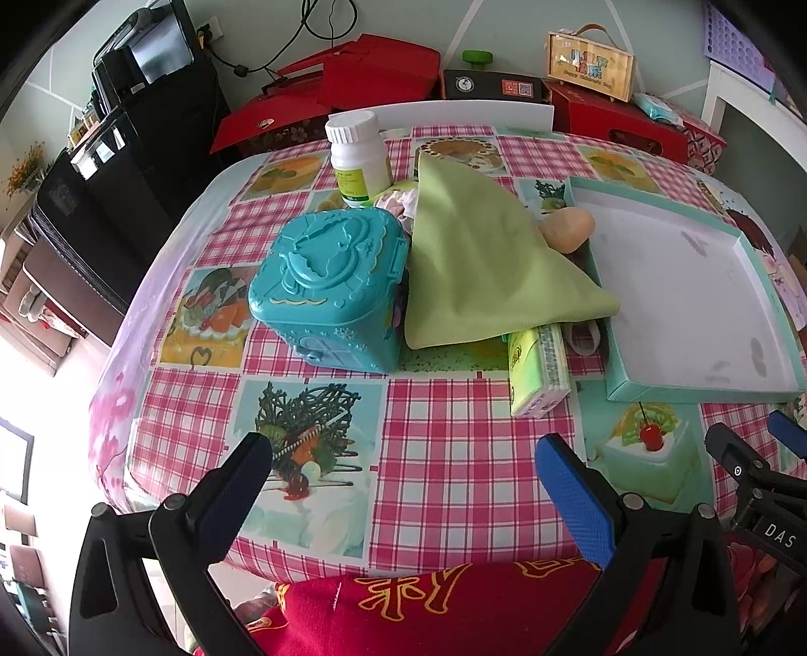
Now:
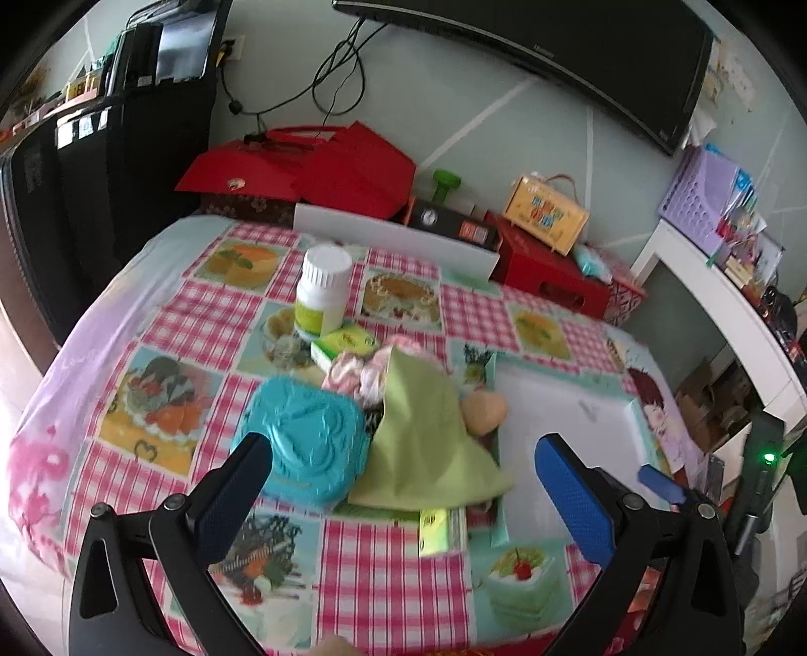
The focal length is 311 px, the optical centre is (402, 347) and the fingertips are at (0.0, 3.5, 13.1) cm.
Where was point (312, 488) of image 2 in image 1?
[330, 302]
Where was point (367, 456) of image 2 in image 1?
[406, 264]
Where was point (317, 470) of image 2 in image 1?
[335, 280]
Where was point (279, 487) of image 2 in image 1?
[295, 314]
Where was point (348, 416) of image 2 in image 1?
[375, 221]
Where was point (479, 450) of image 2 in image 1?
[565, 261]
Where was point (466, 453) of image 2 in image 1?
[547, 260]
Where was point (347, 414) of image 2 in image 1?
[374, 219]
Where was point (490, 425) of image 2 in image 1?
[577, 239]
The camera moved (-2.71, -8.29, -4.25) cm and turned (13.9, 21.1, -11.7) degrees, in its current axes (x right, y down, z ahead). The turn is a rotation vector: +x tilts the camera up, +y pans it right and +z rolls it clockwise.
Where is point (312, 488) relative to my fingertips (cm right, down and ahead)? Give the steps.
Same point in image 1: (330, 302)
Lens distortion: too large to triangulate
Depth by eye ≈ 16.3 cm
Right of the camera ≈ -5.2 cm
Down from the camera ≈ 8.3 cm
Offset = (right, down, depth) − fingertips = (-5.2, 8.3, 16.3) − (0.0, 3.5, 13.1) = (-5.2, 4.8, 3.2) cm
Between the fingers? no
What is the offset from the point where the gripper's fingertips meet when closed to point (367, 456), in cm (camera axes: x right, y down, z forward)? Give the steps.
Same point in image 1: (406, 264)
Lens distortion: small
Corrected for the turn = (406, 264) rotated by (-13.9, -21.1, 11.7) degrees = (299, 330)
Parallax in y = 330 − 456 = -126 px
Pixels from centre = 330 − 347 = -17 px
Depth = (focal length × move down − pixels from centre × move ahead) / parallax = (311 × (-8.29) − (-17) × (-4.25)) / (-126) = (-2578.19 − 72.25) / (-126) = -2650.44 / (-126) = 21.0 cm
Right of the camera ≈ -2.5 cm
Down from the camera ≈ 7.8 cm
Offset = (right, down, depth) − fingertips = (-2.5, 7.8, 21.0) − (0.0, 3.5, 13.1) = (-2.5, 4.3, 7.9) cm
Between the fingers? no
